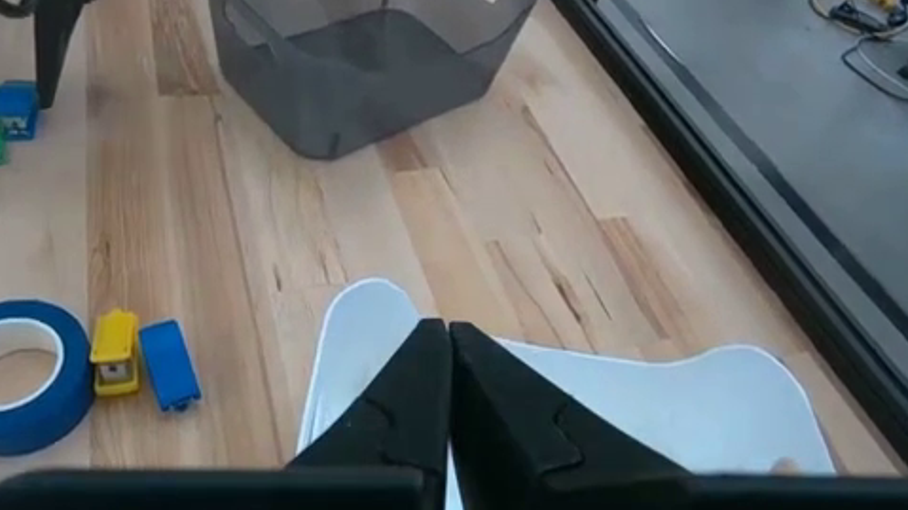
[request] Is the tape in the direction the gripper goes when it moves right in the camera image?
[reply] no
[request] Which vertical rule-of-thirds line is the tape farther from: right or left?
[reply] right
